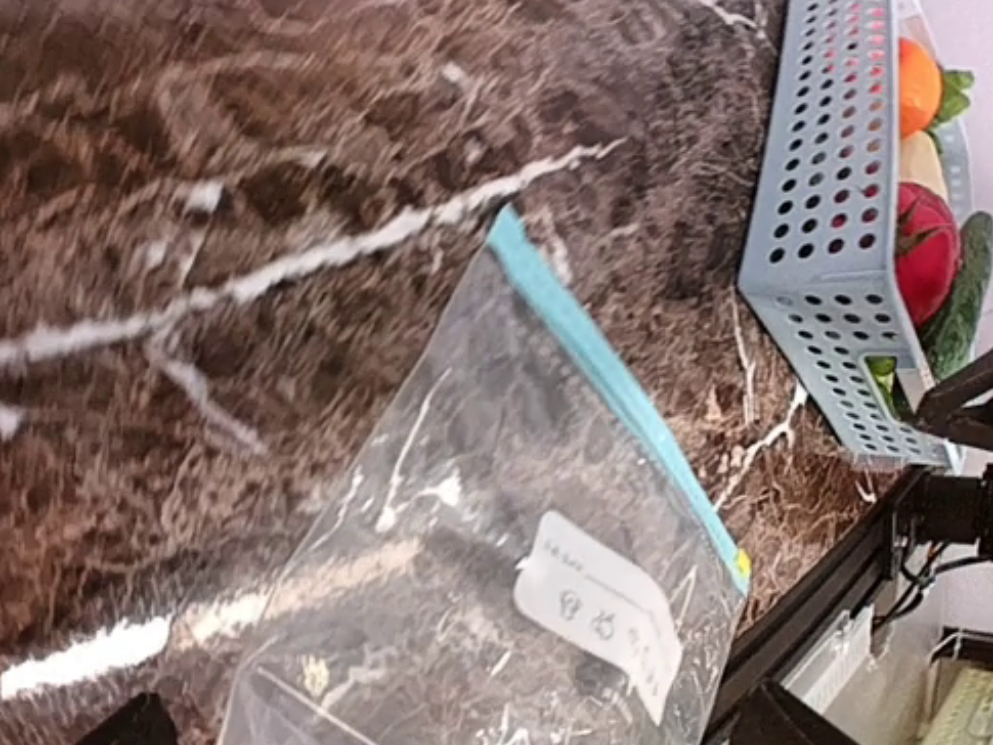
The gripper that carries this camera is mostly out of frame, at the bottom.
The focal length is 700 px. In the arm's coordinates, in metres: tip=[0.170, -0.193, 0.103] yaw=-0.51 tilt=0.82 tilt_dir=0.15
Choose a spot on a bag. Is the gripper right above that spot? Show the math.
Bag: pixel (494, 631)
Spot straight below the gripper: (223, 599)
Gap right in the image ≈ 0.089 m
Gap up in the image ≈ -0.027 m
Image right, in the arm's axes = (cos(yaw), sin(yaw)) = (cos(-0.51), sin(-0.51)) = (0.873, -0.488)
Image up, in the arm's axes = (-sin(yaw), cos(yaw)) = (0.488, 0.873)
Move = gap right × image right + gap up × image up = 0.089 × (0.873, -0.488) + (-0.027) × (0.488, 0.873) = (0.065, -0.067) m
Goal = tip + move = (0.170, -0.193) + (0.065, -0.067) = (0.235, -0.260) m
Distance to move = √(0.065² + (-0.067)²) = 0.093 m
Lined up (within 0.02 m)? 0.093 ≥ 0.02, so no
